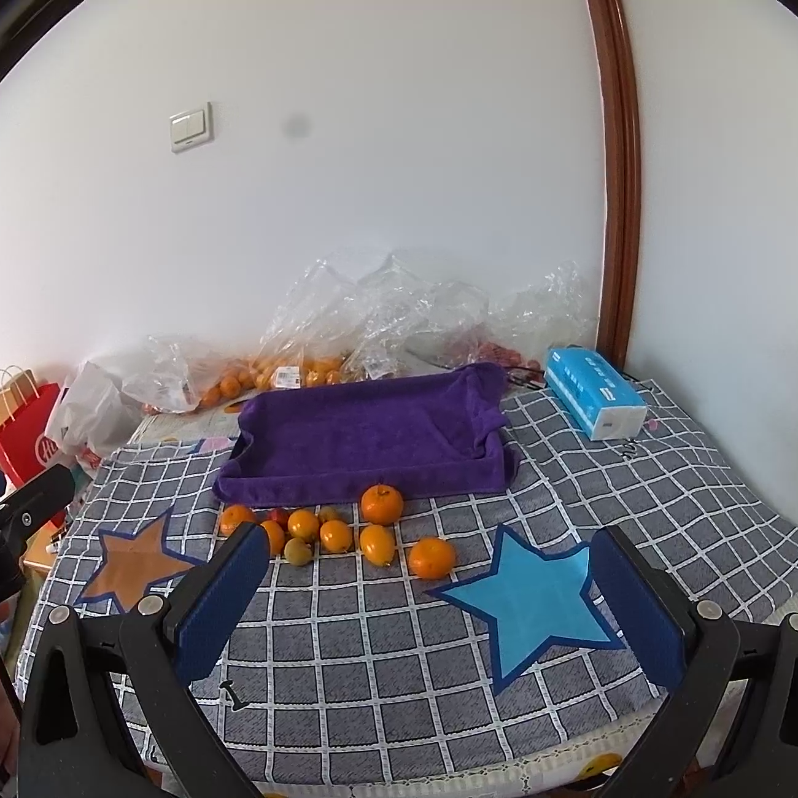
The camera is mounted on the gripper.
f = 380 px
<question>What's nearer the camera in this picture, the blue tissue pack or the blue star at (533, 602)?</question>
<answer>blue star</answer>
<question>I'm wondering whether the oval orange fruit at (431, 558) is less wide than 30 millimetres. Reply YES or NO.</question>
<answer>NO</answer>
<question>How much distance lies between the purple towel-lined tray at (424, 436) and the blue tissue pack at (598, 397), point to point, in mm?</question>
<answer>229</answer>
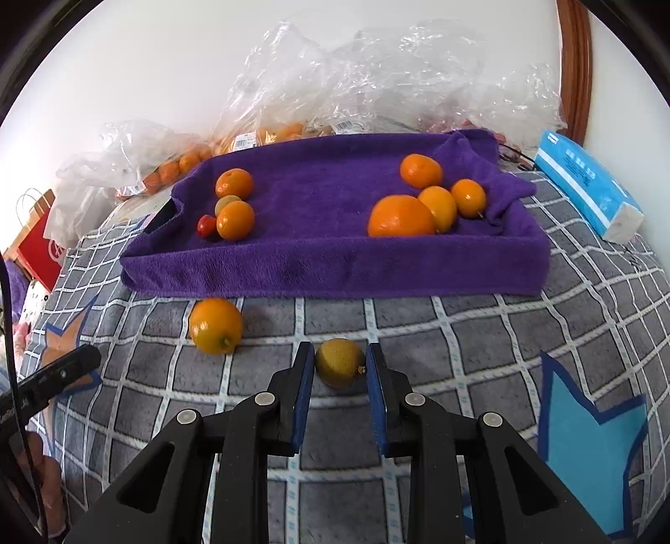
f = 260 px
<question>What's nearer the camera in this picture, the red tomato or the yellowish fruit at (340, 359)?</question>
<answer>yellowish fruit</answer>
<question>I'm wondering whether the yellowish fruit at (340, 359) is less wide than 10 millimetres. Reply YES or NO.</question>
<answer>NO</answer>
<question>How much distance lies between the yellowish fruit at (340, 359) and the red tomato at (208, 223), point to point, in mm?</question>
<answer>163</answer>
